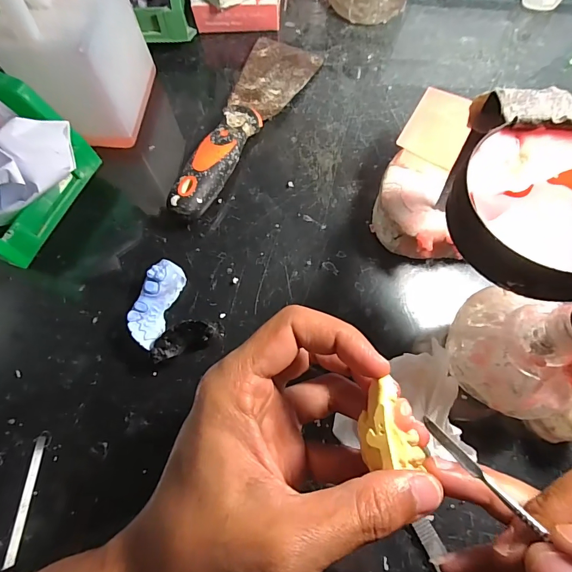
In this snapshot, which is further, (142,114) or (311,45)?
(311,45)

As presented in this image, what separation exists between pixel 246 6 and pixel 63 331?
0.32 metres

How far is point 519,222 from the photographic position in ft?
0.49

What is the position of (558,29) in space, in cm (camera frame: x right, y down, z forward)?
(25.6, -24.2, 36.5)

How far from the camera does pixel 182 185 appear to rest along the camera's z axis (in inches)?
11.19

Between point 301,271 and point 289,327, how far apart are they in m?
0.13

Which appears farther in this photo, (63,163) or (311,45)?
(311,45)

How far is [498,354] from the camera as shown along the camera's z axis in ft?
0.67

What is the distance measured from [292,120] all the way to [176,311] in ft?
0.63

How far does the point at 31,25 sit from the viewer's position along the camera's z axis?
0.771 feet

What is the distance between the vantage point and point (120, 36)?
28.5 cm

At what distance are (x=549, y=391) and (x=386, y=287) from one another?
0.384ft

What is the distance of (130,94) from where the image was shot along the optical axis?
306 millimetres

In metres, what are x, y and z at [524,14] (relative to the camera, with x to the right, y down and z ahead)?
(0.228, -0.260, 0.372)

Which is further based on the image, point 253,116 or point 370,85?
point 370,85

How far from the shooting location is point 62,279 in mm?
287

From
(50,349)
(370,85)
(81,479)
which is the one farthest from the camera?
(370,85)

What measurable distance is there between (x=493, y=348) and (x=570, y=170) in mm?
95

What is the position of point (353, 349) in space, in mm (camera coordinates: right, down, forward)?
(27, 26, 157)

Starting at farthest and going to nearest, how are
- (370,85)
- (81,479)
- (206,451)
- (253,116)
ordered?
1. (370,85)
2. (253,116)
3. (81,479)
4. (206,451)

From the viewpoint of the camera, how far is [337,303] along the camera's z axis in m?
0.28

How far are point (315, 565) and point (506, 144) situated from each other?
175mm

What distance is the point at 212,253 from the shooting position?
0.967 feet
